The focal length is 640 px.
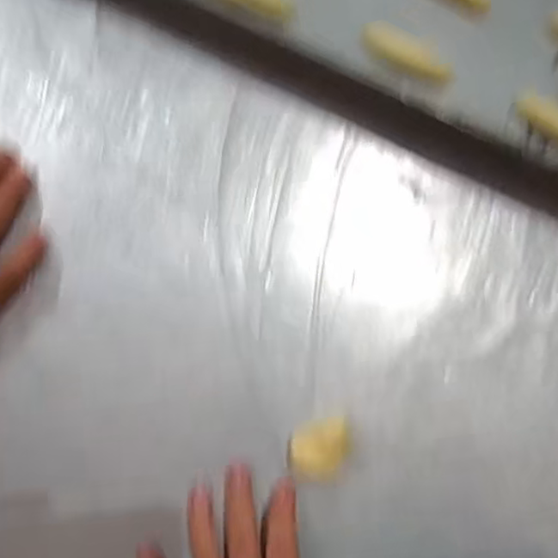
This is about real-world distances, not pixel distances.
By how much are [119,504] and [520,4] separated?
17.49 inches

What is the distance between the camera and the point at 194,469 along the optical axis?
0.409 metres

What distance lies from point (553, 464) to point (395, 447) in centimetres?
10.6

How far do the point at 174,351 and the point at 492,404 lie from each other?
0.703ft

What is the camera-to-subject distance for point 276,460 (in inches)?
16.21

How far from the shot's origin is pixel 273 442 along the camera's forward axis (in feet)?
1.358

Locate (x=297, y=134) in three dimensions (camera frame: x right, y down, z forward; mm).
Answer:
(13, -99, 438)

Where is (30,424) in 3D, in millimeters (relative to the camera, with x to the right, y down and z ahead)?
(-160, 93, 408)

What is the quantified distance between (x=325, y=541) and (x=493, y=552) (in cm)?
11.0

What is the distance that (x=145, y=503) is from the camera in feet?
1.331

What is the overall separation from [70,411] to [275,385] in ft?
0.441

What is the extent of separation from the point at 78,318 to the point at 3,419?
79 millimetres

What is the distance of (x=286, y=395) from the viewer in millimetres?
421

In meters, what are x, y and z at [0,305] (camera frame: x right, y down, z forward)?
(-0.177, 0.017, 0.404)

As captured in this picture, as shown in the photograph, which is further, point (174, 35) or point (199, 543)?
point (174, 35)

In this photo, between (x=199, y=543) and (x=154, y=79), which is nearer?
(x=199, y=543)

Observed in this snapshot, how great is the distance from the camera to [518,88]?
0.451 m

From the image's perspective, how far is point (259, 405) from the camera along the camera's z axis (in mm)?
417

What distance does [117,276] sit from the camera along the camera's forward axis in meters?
0.420

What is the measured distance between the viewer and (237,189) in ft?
1.421
